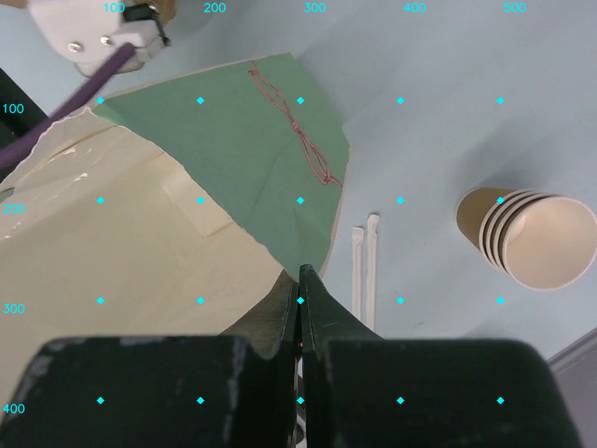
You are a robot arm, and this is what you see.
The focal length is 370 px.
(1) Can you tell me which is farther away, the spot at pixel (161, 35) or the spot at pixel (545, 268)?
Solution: spot at pixel (545, 268)
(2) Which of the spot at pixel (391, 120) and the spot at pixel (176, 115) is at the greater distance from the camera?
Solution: spot at pixel (391, 120)
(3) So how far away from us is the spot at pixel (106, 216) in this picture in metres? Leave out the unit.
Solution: 0.228
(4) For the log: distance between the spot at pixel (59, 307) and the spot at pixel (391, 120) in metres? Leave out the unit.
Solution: 0.363
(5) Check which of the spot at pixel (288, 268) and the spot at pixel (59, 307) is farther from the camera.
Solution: spot at pixel (59, 307)
